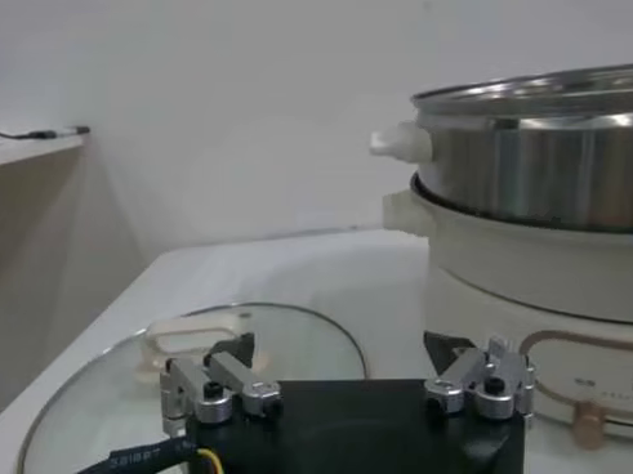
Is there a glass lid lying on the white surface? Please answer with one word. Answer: Yes
distance from the steamer at (574, 168) to the point at (157, 174), in centimeters? Answer: I'd say 66.7cm.
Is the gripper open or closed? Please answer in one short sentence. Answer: The gripper is open.
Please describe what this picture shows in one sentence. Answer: The picture shows a robotic gripper in front of a white surface, on which a round glass lid with a cream handle lies to the left of a cream-coloured cooking appliance topped with a stainless steel tier.
Estimate depth: the steamer at (574, 168). Give it in centimeters. Answer: Around 23.2cm.
